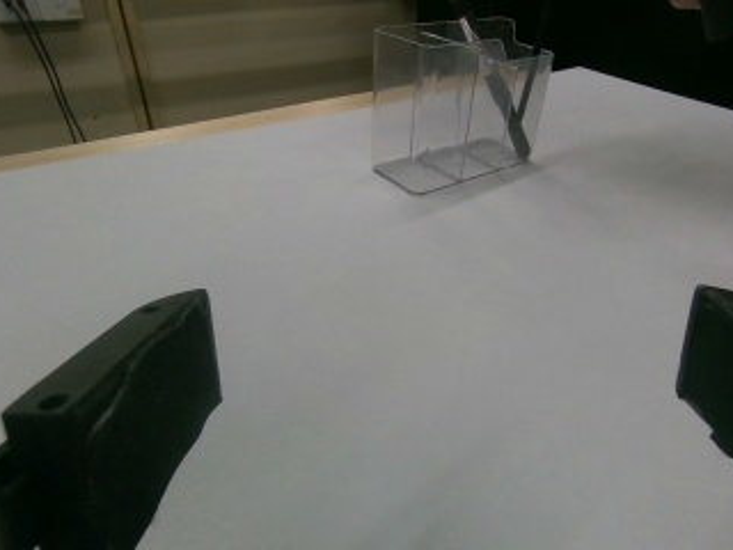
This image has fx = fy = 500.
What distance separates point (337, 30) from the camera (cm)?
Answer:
157.2
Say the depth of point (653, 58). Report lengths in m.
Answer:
0.974
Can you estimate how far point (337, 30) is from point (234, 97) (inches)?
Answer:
15.5
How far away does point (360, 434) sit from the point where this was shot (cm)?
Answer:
19.2
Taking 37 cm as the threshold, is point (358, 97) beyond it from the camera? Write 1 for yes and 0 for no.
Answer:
1
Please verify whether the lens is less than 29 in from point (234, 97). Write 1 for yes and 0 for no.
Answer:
0
